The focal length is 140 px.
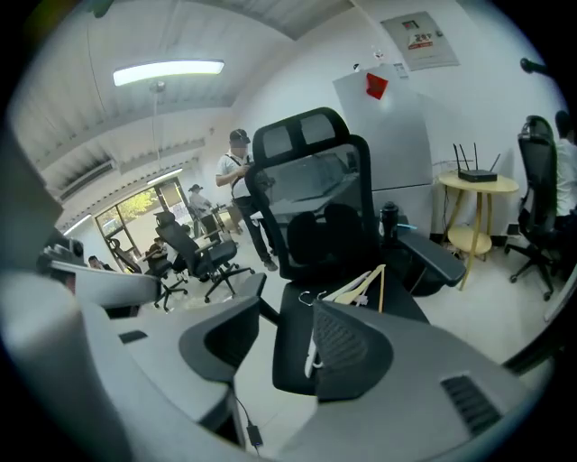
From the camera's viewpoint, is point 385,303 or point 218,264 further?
point 218,264

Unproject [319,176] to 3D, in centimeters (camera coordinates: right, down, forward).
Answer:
(12.7, -20.6, 50.8)

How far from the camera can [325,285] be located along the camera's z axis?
0.55m

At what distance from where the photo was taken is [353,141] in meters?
0.45

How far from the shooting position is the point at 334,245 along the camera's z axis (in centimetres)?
55.7

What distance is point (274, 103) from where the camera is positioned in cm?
153.5

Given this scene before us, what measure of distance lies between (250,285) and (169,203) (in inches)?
204.37

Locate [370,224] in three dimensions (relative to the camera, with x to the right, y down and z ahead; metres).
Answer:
(0.341, -0.019, 0.510)

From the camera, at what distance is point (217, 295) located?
1.44 meters

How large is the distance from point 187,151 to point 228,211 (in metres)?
2.14

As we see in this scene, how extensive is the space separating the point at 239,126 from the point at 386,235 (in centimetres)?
288.4

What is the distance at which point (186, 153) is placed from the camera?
10.271 ft

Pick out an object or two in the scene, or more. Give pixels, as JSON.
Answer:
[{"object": "wooden clothes hanger", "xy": [362, 285]}, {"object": "white hanger", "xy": [309, 354]}]

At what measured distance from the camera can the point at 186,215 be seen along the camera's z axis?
13.785 feet

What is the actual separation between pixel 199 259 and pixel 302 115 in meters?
1.50

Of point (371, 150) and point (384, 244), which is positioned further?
point (371, 150)

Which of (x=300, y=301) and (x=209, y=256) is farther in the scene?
(x=209, y=256)

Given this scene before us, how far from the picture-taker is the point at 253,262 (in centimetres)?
189.8
